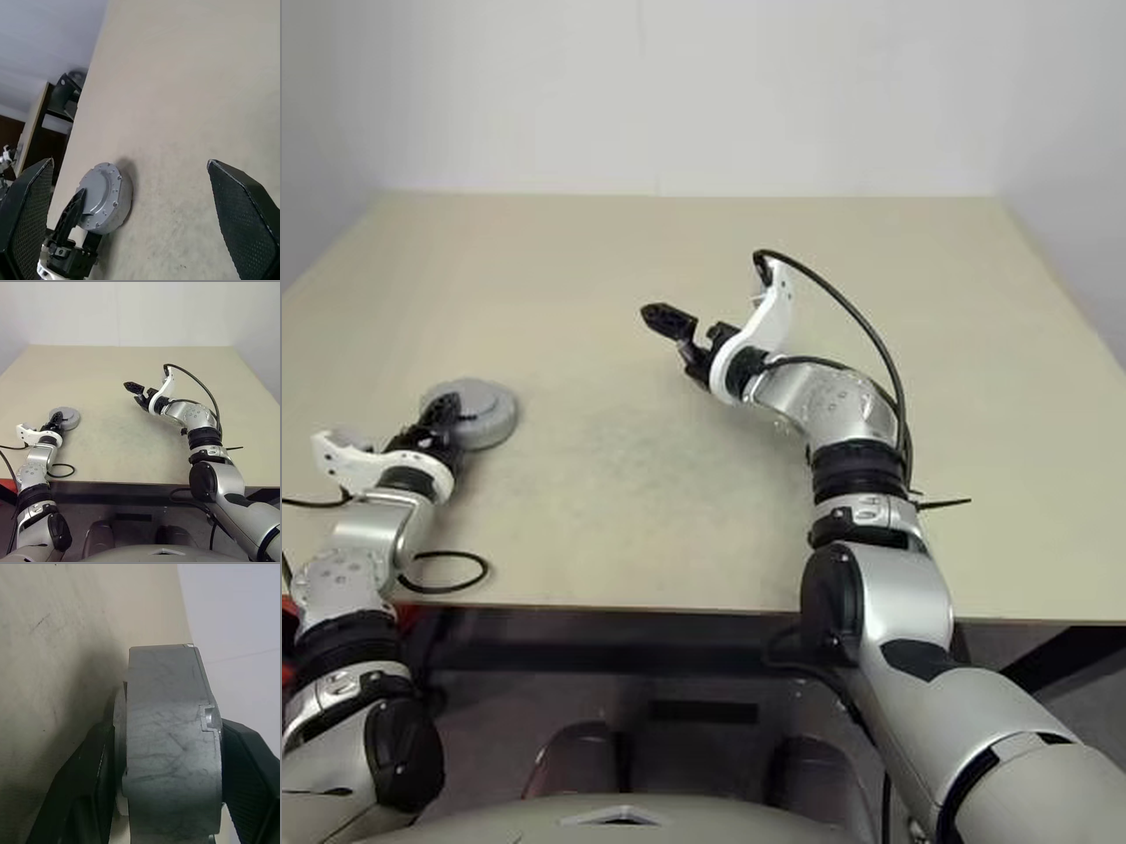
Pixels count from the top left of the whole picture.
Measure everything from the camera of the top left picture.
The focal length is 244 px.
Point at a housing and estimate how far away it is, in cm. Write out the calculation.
Position in the image: (103, 193)
Endpoints: (96, 233), (110, 163)
Size in the image = sqrt((110 - 96)^2 + (233 - 163)^2) = 71 px
Physical size: about 9.3 cm
Distance from the camera = focal length * physical size / size in the image = 244 * 9.3 / 71 = 32.0 cm
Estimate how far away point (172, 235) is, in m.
0.23
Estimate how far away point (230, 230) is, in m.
0.08
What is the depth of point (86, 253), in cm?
30.5
